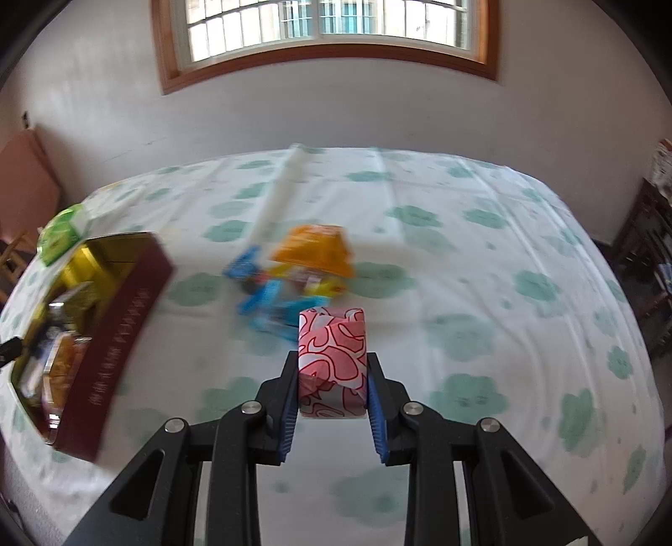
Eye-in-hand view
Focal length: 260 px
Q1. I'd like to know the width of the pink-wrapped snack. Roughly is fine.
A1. 1 inch

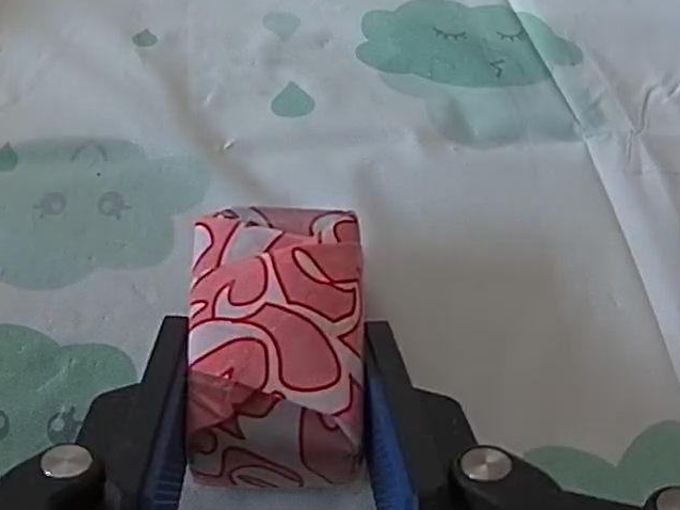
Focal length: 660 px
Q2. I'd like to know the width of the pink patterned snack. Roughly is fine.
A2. 1 inch

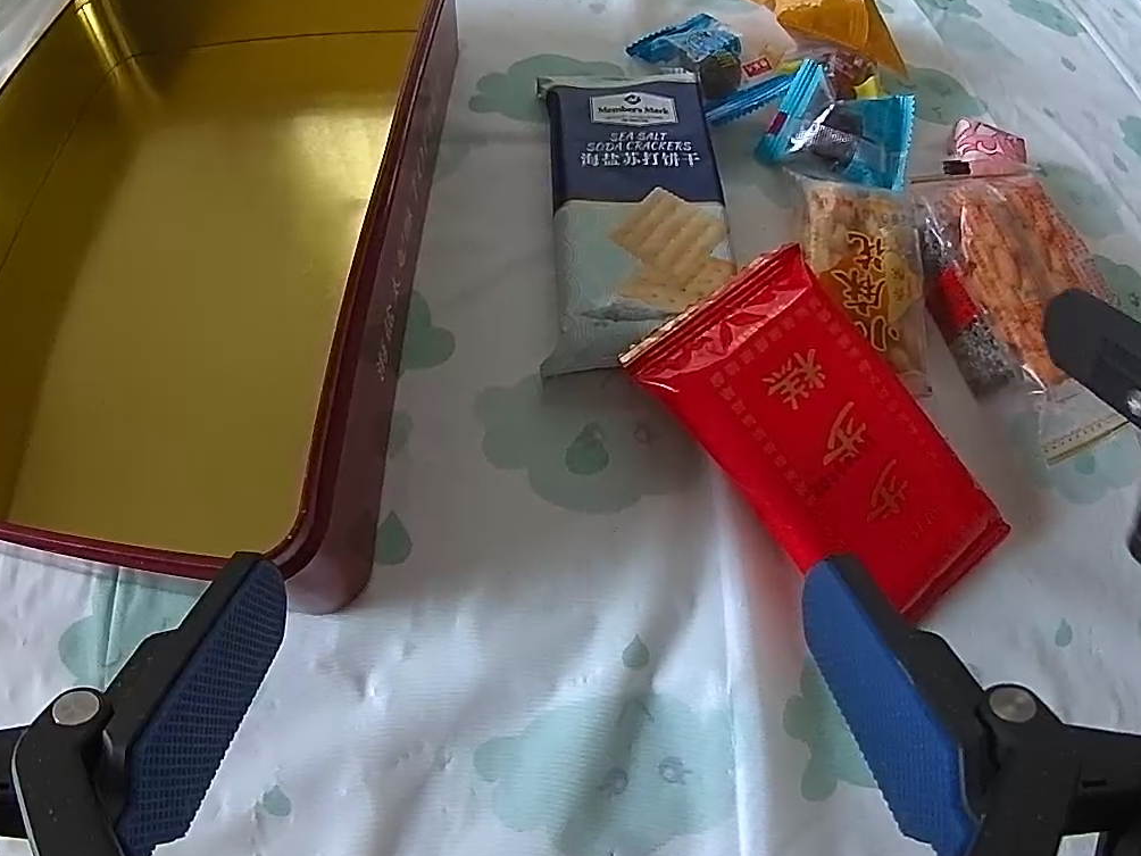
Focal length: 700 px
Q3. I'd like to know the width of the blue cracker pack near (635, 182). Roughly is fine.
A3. 2 inches

